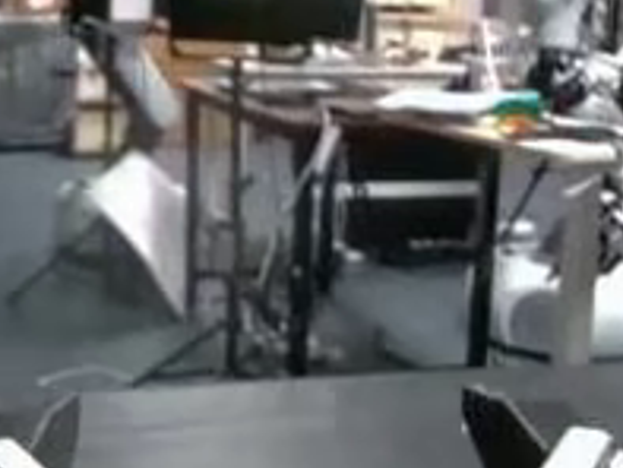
the spot at pixel 257,305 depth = 288 centimeters
the spot at pixel 406,257 depth value = 423 centimeters
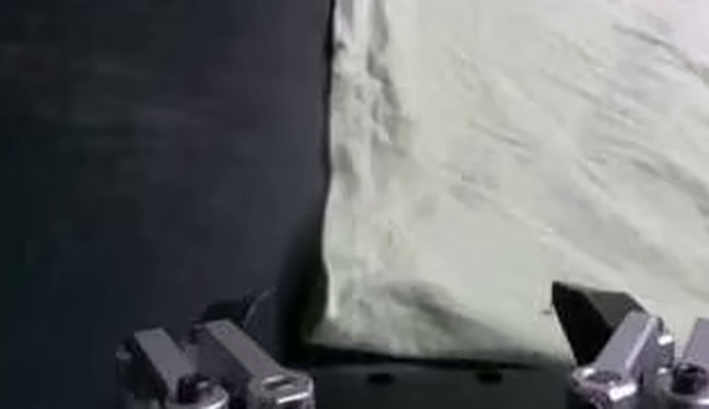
the spot at pixel 223,148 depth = 29 centimeters
the spot at pixel 5,85 depth value = 29 centimeters
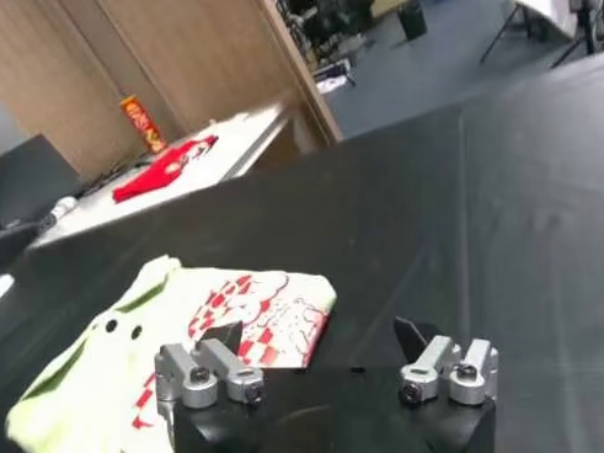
the spot at pixel 341,94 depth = 431 centimeters
the spot at pixel 554,224 depth value = 27 centimeters
